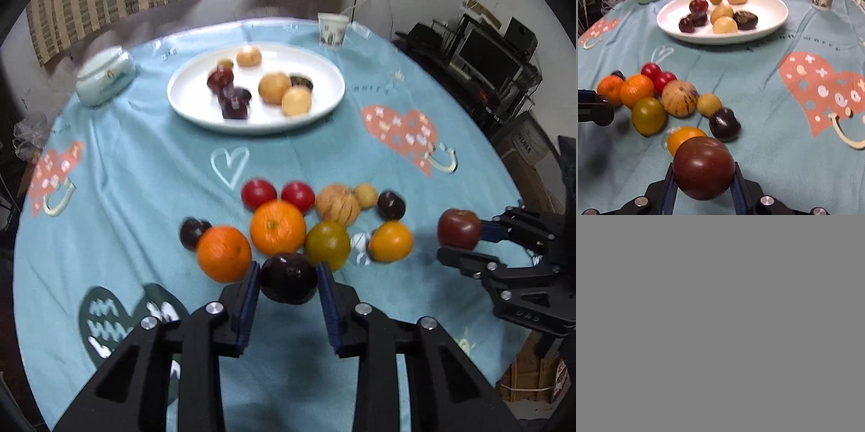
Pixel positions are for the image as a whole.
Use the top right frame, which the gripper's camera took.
**The desk at (780, 165) and the reddish-brown plum at (703, 167): which of them is farther from the lens?**
The desk.

**Does the reddish-brown plum at (703, 167) have a width larger than 0.8 inches?**
Yes.

